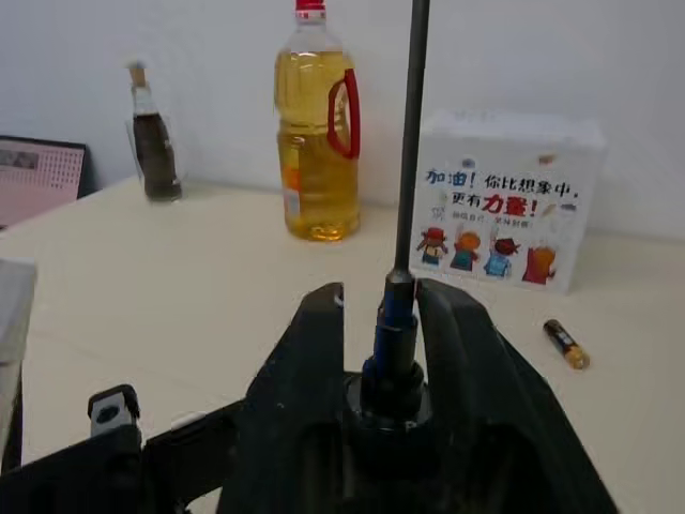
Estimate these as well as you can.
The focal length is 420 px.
Query: So how far away from us is the surface at x=305, y=360 in this picture? A rough figure will do. Reply in plain English.
Result: I'd estimate 0.07 m.
Query: So how far away from us is the surface at x=439, y=189 in this picture? A rough figure will do. Reply in plain English.
Result: I'd estimate 0.42 m.
Query: So how far away from us is the surface at x=35, y=111 in this picture? A rough figure will do. Reply in plain English.
Result: I'd estimate 0.86 m.
Query: So how far away from us is the surface at x=293, y=160 in this picture? A rough figure will do. Reply in plain English.
Result: I'd estimate 0.50 m.
